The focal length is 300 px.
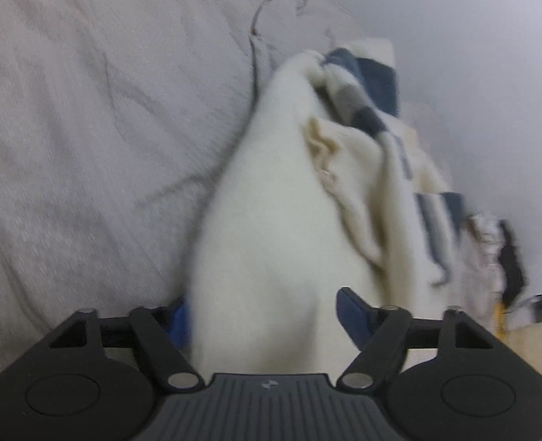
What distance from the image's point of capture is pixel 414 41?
3.016ft

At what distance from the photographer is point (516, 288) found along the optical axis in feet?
3.549

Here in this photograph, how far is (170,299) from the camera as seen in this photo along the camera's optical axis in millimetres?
156

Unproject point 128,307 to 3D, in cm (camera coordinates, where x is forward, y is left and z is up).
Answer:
(13.8, 7.5, -4.6)

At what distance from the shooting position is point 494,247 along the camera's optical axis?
1.044 meters

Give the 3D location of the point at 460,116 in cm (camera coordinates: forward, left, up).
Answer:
(98.1, -77.5, 42.6)

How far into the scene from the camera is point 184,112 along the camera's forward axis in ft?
0.685

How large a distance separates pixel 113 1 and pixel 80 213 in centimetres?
21.1

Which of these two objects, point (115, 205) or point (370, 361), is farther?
point (115, 205)

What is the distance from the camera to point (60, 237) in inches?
4.87

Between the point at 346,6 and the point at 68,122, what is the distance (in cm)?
125.5

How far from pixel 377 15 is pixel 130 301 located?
50.44 inches

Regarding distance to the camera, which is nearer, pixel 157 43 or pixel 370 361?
pixel 370 361

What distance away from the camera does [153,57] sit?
20.3cm

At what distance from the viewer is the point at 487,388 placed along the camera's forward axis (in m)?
0.047

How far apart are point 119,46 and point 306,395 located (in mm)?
252

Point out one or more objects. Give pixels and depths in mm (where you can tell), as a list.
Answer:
- large cream garment (271, 212)
- grey bed cover (74, 133): 146 mm
- pale wall (509, 74)

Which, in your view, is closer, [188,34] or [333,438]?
[333,438]
